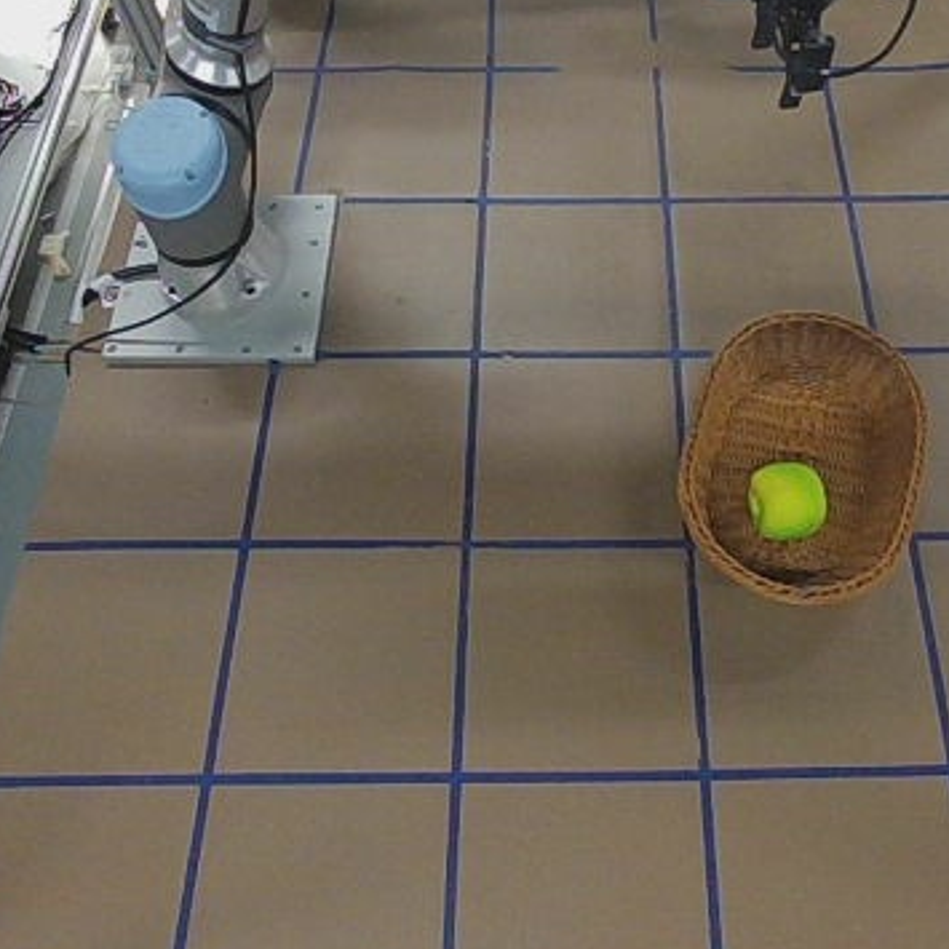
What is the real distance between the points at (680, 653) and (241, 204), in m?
0.687
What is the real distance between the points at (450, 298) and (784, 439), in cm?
44.4
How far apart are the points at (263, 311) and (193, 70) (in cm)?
28.3
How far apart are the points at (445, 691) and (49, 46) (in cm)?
216.0
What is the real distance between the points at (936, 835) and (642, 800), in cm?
27.5
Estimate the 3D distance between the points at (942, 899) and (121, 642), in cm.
83.4
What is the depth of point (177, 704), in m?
0.982
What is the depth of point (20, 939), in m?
0.878
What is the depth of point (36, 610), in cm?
102.8
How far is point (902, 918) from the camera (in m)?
0.884
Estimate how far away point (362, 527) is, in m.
1.077
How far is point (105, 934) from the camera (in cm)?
88.5
